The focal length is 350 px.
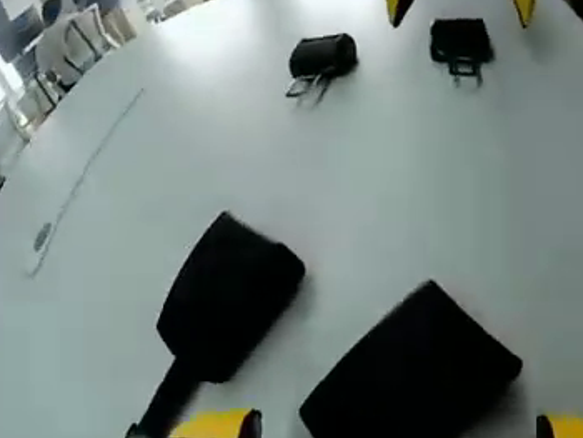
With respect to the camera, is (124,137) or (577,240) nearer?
(577,240)

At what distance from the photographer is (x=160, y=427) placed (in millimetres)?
153

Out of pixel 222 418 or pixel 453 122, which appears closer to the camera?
pixel 222 418

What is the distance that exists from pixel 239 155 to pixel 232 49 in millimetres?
223

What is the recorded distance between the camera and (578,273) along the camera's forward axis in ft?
0.38

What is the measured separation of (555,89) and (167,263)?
0.29m

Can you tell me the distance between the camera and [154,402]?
0.16 m

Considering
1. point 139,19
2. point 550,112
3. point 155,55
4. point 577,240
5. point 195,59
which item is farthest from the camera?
point 139,19

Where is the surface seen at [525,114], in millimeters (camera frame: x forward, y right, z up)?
(179, 141, 71)

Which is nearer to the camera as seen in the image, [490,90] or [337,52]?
[490,90]

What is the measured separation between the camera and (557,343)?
105mm

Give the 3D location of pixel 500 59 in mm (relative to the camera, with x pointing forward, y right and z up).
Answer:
(219, 152, 131)

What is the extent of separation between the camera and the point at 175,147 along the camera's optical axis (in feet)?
0.98

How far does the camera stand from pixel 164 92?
400 millimetres

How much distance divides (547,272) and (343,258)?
0.10 metres

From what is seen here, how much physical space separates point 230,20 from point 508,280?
1.765 feet

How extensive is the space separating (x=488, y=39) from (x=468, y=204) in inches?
6.59

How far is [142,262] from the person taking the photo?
0.758 feet

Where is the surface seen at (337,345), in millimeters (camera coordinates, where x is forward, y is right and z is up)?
(146, 18, -55)

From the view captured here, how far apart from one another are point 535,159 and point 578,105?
0.07m

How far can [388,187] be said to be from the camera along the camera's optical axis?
184mm

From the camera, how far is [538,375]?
0.10m

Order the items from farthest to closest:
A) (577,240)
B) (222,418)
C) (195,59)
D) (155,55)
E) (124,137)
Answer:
(155,55)
(195,59)
(124,137)
(577,240)
(222,418)
